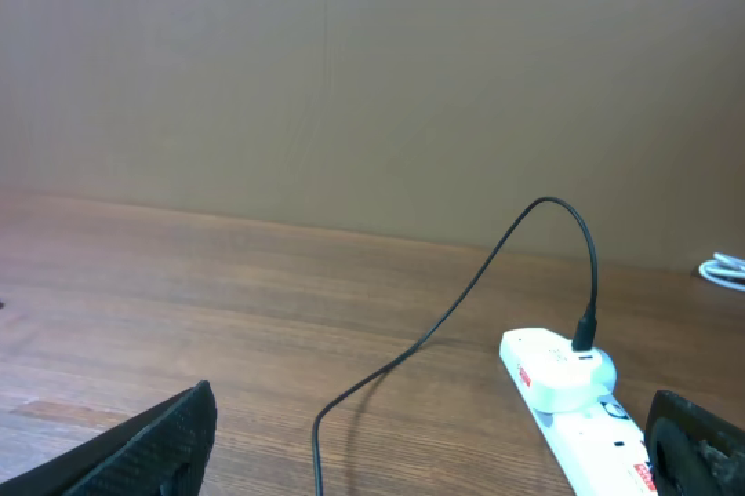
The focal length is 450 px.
### Left/right offset of the adapter at <558, 372> with respect to the end effector? Roughly is fine. Tell me briefly.
Measured left/right from the fingertips, the adapter at <558, 372> sits 9 cm right.

### Approach-axis distance from fingertips to the adapter at <558, 372>, please. Roughly is fine. Tell me briefly.
To be level with the adapter at <558, 372>, the gripper must still advance 18 cm.

